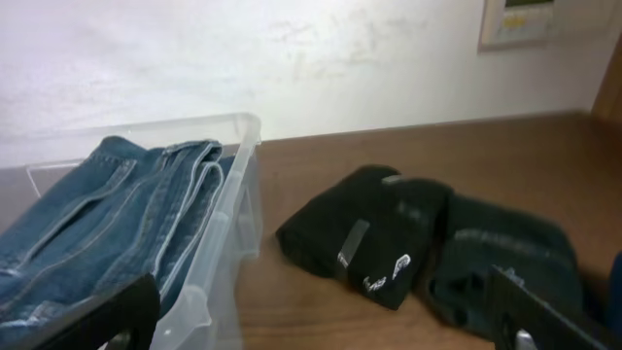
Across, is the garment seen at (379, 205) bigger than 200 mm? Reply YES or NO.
NO
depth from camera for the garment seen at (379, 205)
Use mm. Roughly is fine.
325
